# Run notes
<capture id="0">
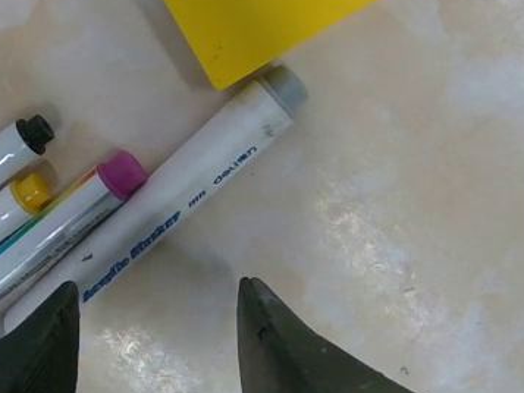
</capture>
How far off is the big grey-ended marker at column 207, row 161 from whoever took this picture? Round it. ~14 cm
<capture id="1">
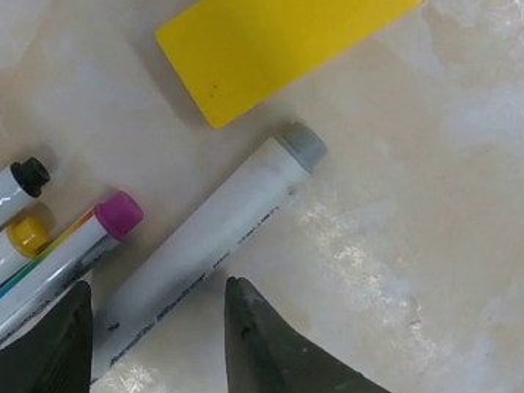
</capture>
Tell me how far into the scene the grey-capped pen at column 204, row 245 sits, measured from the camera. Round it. ~14 cm
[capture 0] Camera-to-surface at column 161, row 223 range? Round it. ~15 cm
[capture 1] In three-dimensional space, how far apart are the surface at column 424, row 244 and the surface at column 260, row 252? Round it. ~4 cm
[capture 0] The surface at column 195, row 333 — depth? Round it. ~16 cm
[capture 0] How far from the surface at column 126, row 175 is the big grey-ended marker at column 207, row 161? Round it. ~2 cm
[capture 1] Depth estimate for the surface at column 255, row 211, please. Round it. ~15 cm
